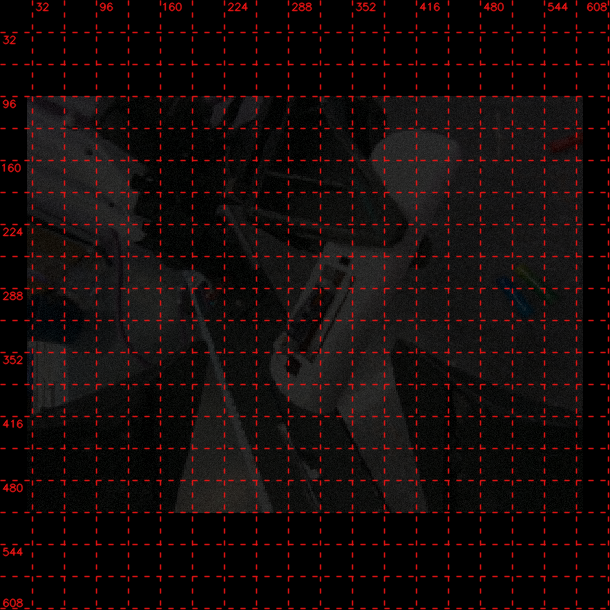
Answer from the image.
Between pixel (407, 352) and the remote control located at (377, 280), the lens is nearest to pixel (407, 352).
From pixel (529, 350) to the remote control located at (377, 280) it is 219 millimetres.
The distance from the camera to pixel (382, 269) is 150 millimetres.
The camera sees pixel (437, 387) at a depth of 101 millimetres.
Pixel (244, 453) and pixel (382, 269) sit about 332 millimetres from each other.
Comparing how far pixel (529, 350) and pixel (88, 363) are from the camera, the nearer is pixel (529, 350).
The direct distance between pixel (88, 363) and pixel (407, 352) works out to 688 millimetres.
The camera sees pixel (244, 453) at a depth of 400 millimetres.
